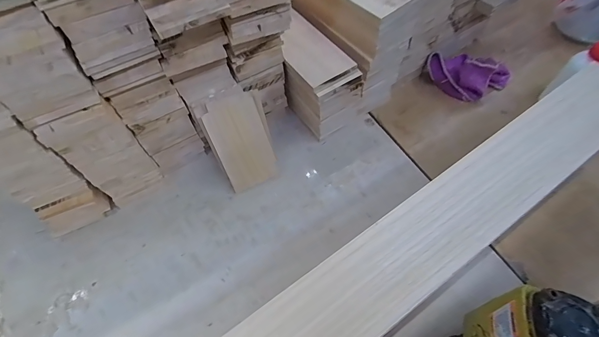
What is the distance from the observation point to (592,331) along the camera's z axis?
227 millimetres

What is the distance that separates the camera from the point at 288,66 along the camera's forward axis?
485mm

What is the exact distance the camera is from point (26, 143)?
360 millimetres

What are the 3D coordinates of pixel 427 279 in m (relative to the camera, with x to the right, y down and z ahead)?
(0.111, 0.097, 0.287)

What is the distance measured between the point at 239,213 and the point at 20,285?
30.8 cm

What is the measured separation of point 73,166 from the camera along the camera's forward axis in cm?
40.7

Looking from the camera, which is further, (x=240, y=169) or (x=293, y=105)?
(x=293, y=105)

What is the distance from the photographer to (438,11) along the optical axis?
1.582ft

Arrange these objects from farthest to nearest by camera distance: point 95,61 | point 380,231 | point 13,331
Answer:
point 13,331
point 95,61
point 380,231

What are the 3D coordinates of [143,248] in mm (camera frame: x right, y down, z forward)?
(-218, 111, 462)

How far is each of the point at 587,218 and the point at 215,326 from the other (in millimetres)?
487

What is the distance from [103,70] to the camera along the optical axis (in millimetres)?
352

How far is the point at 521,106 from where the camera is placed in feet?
1.729

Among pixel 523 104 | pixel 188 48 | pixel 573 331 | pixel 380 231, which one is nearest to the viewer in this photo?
pixel 573 331

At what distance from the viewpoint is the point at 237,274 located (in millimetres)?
437

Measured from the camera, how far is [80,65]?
0.332 metres

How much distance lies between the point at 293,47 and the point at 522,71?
1.603 feet

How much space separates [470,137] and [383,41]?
0.662ft

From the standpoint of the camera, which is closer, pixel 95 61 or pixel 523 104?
pixel 95 61

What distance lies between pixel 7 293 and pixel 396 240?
0.511 m

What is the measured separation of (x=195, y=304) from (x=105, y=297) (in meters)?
0.123

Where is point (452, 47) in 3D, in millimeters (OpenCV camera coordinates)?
(271, -215, 587)

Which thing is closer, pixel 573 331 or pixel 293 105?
pixel 573 331
